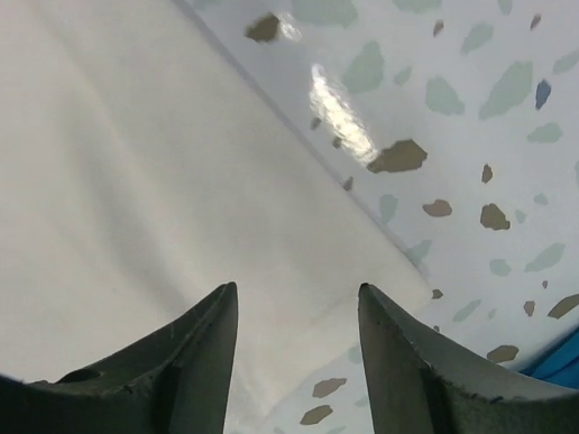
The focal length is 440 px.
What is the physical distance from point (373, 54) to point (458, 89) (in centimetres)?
3.8

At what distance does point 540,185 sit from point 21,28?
0.21 metres

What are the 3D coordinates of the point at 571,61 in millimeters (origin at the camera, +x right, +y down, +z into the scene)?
(113, -62, 175)

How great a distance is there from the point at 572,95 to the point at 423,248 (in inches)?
3.49

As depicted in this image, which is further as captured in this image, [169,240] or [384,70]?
[169,240]

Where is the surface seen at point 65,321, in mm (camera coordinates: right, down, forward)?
(-104, 48, 204)

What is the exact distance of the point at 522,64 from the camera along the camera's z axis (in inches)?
6.86

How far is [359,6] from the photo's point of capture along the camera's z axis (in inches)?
6.28

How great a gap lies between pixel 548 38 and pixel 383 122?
0.07 meters

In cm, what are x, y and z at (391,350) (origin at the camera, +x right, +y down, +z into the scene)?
(2.3, 3.0, 9.6)

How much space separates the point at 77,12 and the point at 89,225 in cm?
8.0

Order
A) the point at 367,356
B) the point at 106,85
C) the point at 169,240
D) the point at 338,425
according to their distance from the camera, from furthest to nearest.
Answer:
the point at 338,425 > the point at 169,240 > the point at 106,85 > the point at 367,356

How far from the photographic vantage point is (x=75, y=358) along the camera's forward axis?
0.702 feet

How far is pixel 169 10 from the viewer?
0.506ft

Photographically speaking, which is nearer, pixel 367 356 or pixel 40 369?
pixel 367 356

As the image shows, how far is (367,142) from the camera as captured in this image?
182 mm

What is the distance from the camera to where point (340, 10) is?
16.0cm

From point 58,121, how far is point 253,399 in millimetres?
168

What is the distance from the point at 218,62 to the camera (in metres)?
0.16

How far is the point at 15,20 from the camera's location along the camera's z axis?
15.1 centimetres

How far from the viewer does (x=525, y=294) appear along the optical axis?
226 mm

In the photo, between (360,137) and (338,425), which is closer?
(360,137)

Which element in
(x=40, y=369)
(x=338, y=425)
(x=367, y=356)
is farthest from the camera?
(x=338, y=425)
